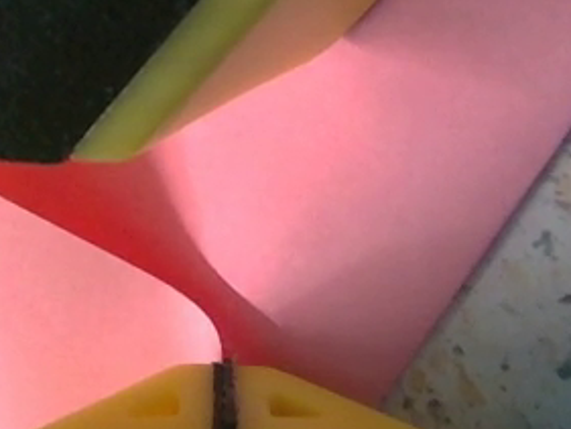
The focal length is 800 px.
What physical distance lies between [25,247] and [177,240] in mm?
27

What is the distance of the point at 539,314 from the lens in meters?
0.087

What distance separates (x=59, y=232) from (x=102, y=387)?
0.074 ft

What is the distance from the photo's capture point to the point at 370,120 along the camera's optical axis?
3.58 inches

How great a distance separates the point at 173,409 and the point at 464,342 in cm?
3.2

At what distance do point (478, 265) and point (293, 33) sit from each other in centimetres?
3.5

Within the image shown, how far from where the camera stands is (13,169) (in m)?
0.115

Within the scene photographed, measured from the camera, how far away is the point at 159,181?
0.342ft

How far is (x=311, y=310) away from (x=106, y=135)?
1.78 inches

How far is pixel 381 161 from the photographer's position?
0.300 feet

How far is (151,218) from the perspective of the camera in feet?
0.346

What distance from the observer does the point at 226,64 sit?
0.060 meters

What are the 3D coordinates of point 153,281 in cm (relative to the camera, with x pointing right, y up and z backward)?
(-1.8, -0.9, -10.7)

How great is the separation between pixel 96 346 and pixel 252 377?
3.4 centimetres

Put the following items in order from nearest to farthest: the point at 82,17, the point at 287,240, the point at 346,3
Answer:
the point at 82,17 < the point at 346,3 < the point at 287,240

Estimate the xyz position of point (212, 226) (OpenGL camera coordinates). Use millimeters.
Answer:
(-9, -1, -102)

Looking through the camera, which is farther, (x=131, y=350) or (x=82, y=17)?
(x=131, y=350)

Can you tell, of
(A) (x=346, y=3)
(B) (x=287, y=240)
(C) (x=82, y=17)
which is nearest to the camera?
(C) (x=82, y=17)

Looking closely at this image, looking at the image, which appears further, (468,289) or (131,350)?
(131,350)

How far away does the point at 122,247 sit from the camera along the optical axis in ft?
0.355

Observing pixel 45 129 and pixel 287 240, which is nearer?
pixel 45 129

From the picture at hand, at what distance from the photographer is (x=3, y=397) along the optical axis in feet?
0.401

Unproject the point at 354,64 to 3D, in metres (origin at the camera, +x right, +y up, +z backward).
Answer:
(0.008, 0.017, -0.091)
